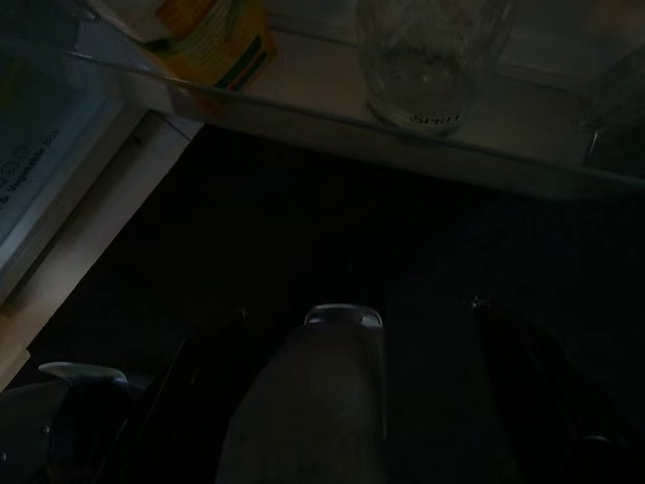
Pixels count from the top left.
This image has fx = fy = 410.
[request] I want the one farther from the camera, the spot at pixel (4, 120) or the spot at pixel (440, 437).
1. the spot at pixel (440, 437)
2. the spot at pixel (4, 120)
[reply] 1
[request] Of the spot at pixel (456, 442) and the spot at pixel (309, 440), which sits deeper in the scene?
1. the spot at pixel (309, 440)
2. the spot at pixel (456, 442)
[reply] 2
[request] depth from camera for the spot at pixel (293, 440)
1. 9.8 centimeters
2. 19.6 centimeters
3. 27.6 centimeters
4. 13.9 centimeters
[reply] 4
[request] Give an estimate of the distance between the spot at pixel (293, 440) and the spot at pixel (309, 440).
[reply] 0.5 centimeters
[request] I'm checking: the spot at pixel (126, 138) further than 100 centimeters from the camera?
1. Yes
2. No
[reply] 2
[request] Tell me the distance from the viewpoint to the spot at pixel (418, 405).
1. 240.8 centimeters
2. 117.6 centimeters
3. 57.5 centimeters
[reply] 3
[request] Judging from the image, how far is the spot at pixel (418, 405) from the spot at pixel (126, 138)?
1. 57.6 centimeters
2. 31.9 centimeters
[reply] 1
